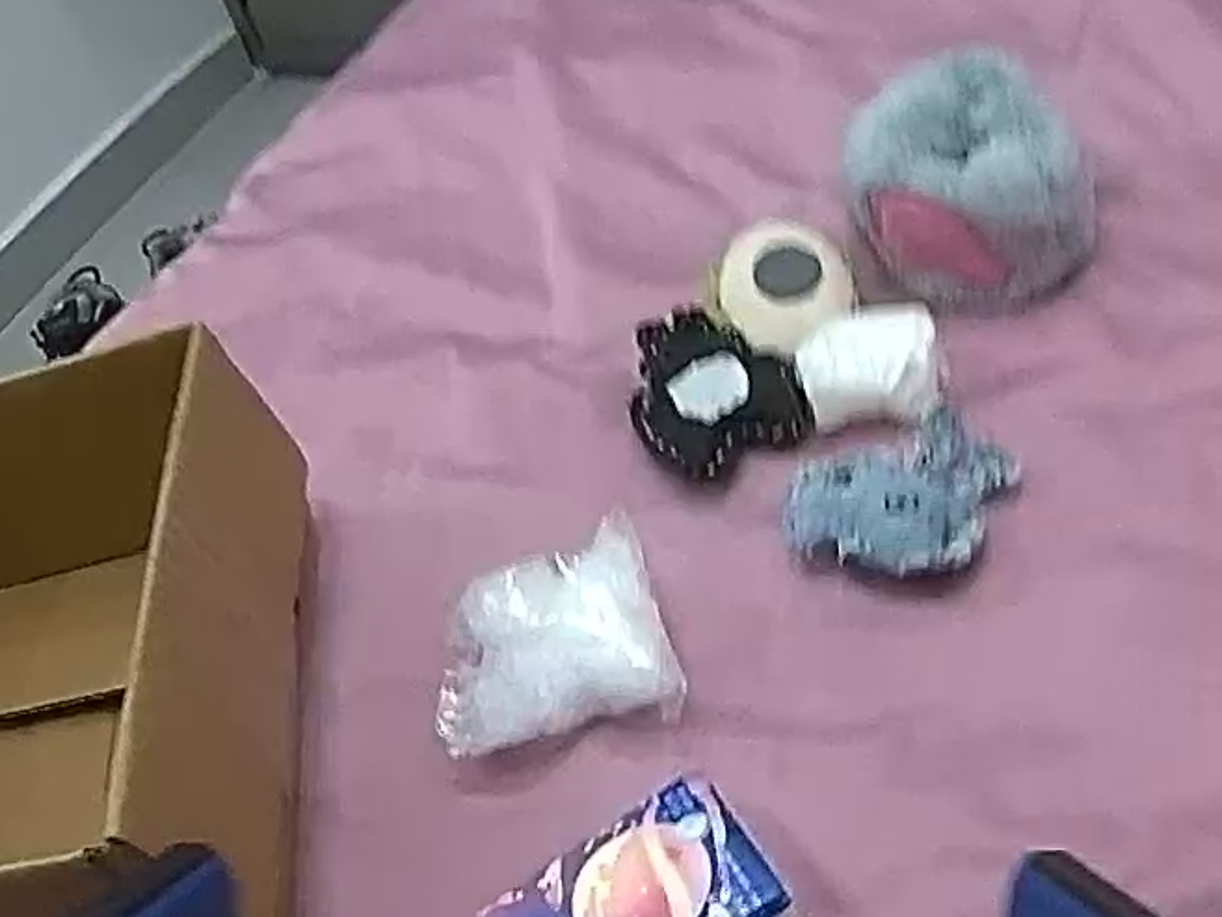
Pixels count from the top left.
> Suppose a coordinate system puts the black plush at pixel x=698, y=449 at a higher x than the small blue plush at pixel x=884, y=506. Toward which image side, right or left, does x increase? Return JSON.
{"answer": "left"}
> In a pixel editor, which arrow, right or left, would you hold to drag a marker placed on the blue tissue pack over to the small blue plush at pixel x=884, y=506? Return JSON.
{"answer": "right"}
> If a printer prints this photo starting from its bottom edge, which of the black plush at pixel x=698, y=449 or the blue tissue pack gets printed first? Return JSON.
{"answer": "the blue tissue pack"}
